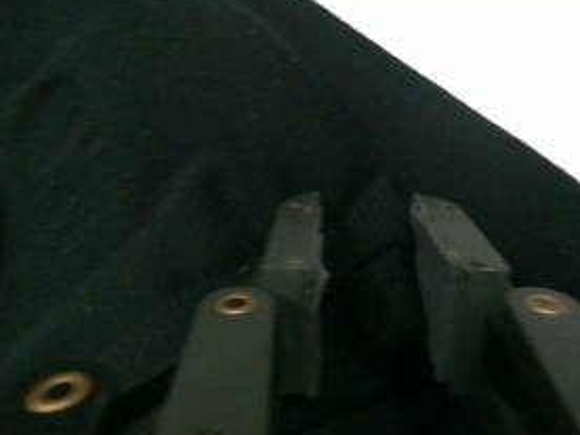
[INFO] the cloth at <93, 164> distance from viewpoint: 6 inches
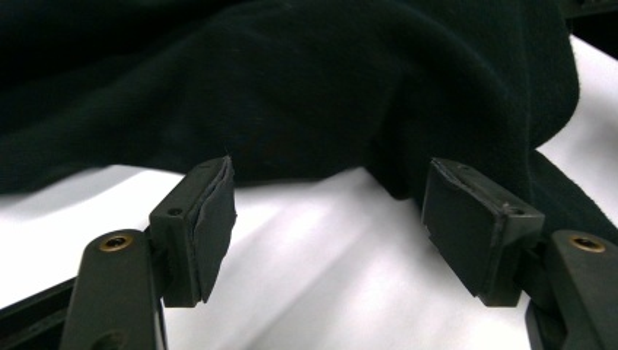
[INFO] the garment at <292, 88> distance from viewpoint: 6 inches
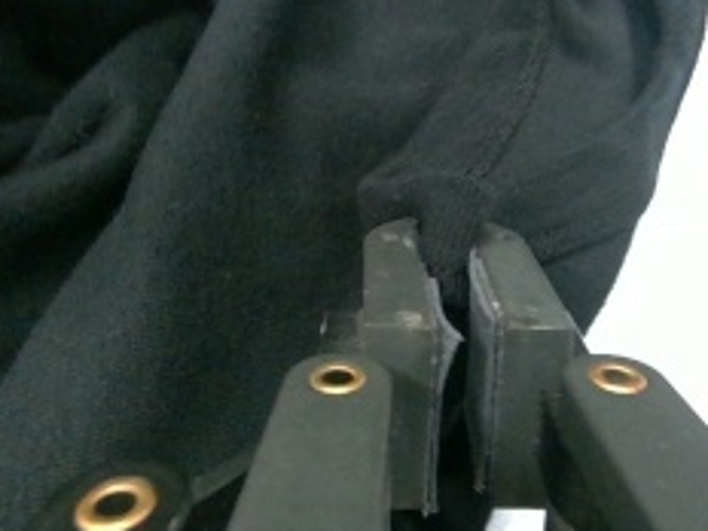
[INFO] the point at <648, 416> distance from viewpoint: 3 inches
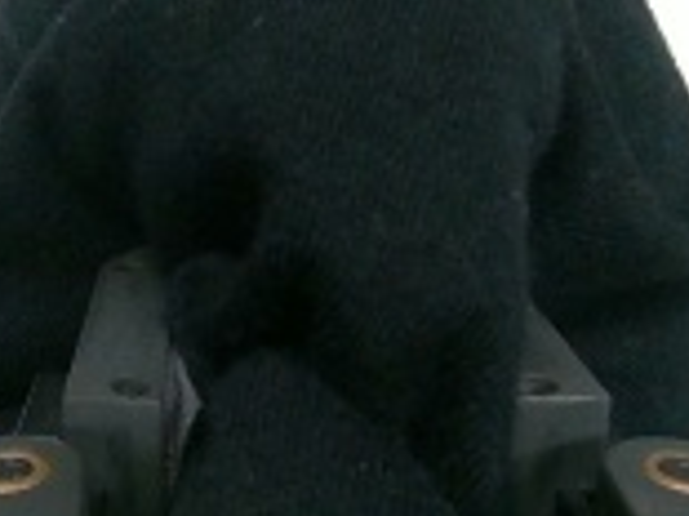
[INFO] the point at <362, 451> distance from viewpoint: 3 inches
